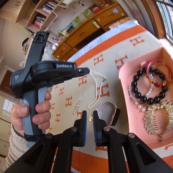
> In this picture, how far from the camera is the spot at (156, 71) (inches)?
5.0 in
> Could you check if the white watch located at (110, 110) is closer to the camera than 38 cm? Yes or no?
Yes
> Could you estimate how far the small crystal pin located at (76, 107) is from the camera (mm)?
282 mm
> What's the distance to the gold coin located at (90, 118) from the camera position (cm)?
22.0 cm
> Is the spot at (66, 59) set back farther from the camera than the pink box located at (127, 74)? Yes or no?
Yes
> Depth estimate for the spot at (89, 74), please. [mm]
311 mm
